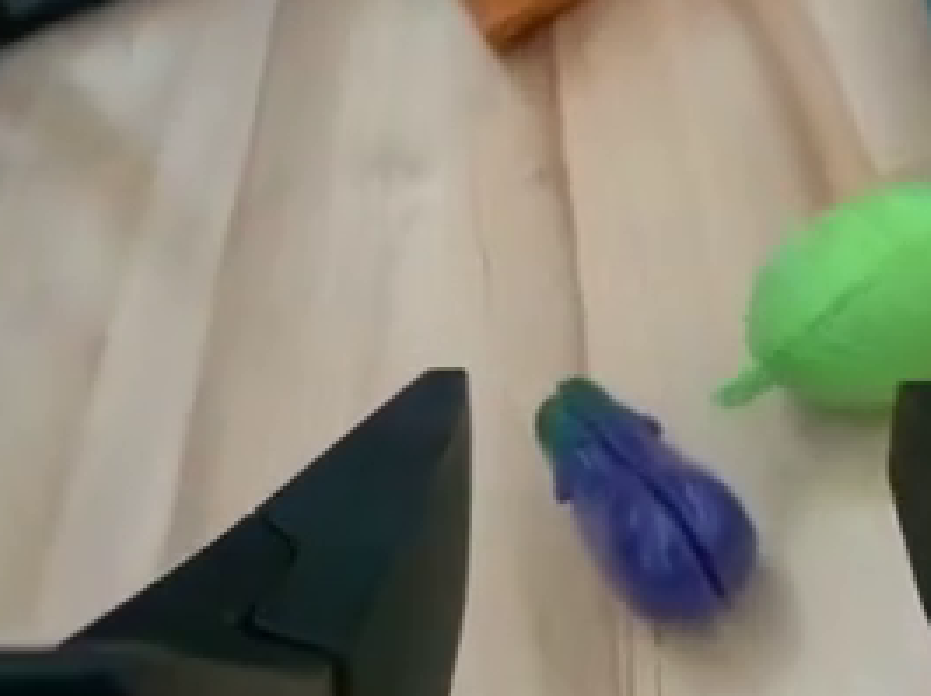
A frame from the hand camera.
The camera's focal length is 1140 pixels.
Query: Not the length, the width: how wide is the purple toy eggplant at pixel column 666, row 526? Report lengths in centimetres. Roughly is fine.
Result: 3
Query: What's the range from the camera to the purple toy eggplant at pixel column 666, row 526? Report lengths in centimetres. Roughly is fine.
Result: 25
